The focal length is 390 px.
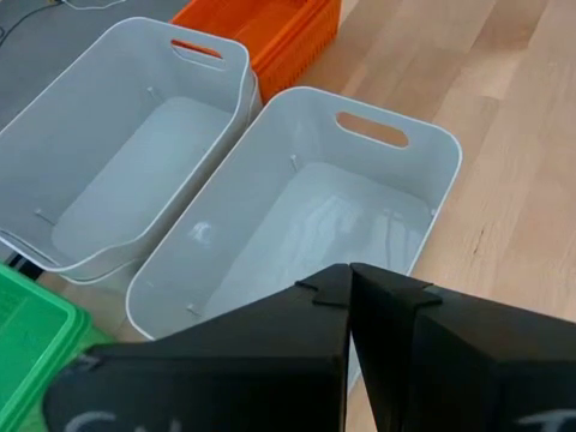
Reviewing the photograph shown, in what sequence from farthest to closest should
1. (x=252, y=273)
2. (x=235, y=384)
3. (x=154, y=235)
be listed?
1. (x=252, y=273)
2. (x=154, y=235)
3. (x=235, y=384)

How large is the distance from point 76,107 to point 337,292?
34.5 cm

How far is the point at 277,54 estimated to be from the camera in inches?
13.77

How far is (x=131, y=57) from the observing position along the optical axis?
0.368m

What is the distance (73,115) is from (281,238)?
8.15 inches

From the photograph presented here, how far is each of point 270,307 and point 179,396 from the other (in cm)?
2.7

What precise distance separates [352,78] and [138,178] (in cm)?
22.8

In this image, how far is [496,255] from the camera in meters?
0.270

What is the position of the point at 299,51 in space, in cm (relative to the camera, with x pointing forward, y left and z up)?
(37.7, -1.1, 16.0)

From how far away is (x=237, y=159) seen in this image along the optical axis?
10.95 inches

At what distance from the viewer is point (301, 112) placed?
298mm

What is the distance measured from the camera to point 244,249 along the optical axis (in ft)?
1.028

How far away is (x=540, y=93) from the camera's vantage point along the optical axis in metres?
0.336

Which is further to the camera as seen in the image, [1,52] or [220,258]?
[1,52]

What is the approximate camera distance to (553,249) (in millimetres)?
264

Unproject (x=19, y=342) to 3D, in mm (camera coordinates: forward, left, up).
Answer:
(308, 206, -98)

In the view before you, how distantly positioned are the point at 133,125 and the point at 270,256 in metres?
0.202

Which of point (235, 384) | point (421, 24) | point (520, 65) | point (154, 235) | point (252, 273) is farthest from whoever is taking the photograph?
point (421, 24)

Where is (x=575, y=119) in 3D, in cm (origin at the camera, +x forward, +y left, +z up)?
(31.5, -24.5, 8.2)

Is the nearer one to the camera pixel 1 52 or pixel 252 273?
pixel 252 273

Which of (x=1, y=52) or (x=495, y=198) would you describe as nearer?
(x=495, y=198)

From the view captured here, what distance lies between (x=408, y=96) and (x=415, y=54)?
6.1cm

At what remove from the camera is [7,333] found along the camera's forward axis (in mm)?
313
